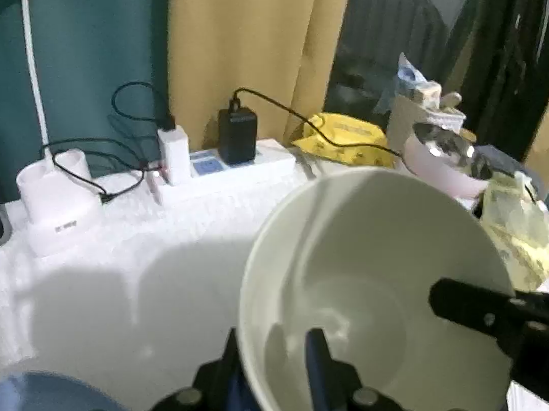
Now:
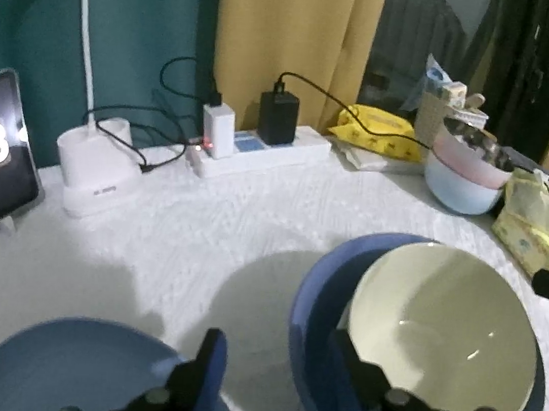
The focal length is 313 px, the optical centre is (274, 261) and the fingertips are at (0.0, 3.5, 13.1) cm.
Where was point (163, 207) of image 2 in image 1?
[122, 241]
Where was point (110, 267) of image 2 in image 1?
[75, 306]
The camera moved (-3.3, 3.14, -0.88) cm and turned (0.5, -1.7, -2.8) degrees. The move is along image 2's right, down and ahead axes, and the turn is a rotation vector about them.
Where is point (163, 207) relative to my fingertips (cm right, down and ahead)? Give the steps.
In image 1: (122, 241)
Lens distortion: noticeable, but triangulation still works here
Without the rotation = (122, 241) rotated by (-0.5, 1.7, 2.8) degrees = (134, 237)
Shift in y = 237 - 207 = 30 px
Pixels from centre = 237 - 261 = -24 px
Depth = (focal length × move down - pixels from centre × move ahead) / shift = (313 × 3.14 - (-24) × (-0.88)) / 30 = (982.82 - 21.12) / 30 = 961.7 / 30 = 32.1 cm
Right of the camera ≈ -12.1 cm
Down from the camera ≈ -5.8 cm
Offset = (right, down, depth) - fingertips = (-12.1, -5.8, 32.1) - (0.0, 3.5, 13.1) = (-12.1, -9.3, 19.0) cm
Would closing now pinch that exact spot? no
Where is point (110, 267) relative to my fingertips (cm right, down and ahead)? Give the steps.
In image 1: (75, 306)
Lens distortion: too large to triangulate
Estimated depth ≈ 25.5 cm
Right of the camera ≈ -14.8 cm
Down from the camera ≈ 0.6 cm
Offset = (right, down, depth) - fingertips = (-14.8, 0.6, 25.5) - (0.0, 3.5, 13.1) = (-14.8, -2.9, 12.4) cm
Would closing now pinch that exact spot? no
